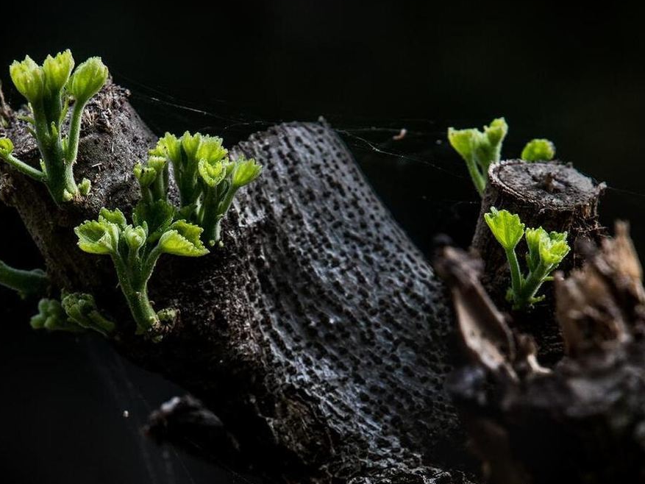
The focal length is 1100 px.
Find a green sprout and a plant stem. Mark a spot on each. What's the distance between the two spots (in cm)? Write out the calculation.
Green sprout: at (52, 118), depth: about 22.9 cm
Plant stem: at (53, 158), depth: about 23.3 cm
Gap across the image: about 0.8 cm
Depth gap = 23.3 - 22.9 = 0.4 cm
Total distance = sqrt(gap across the image^2 + depth gap^2) = sqrt(0.8^2 + 0.4^2) = 0.9 cm
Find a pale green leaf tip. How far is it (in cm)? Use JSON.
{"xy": [28, 79], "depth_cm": 22.2}
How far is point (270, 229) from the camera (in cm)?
27.5
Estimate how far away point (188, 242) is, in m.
0.227
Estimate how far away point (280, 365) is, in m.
0.263
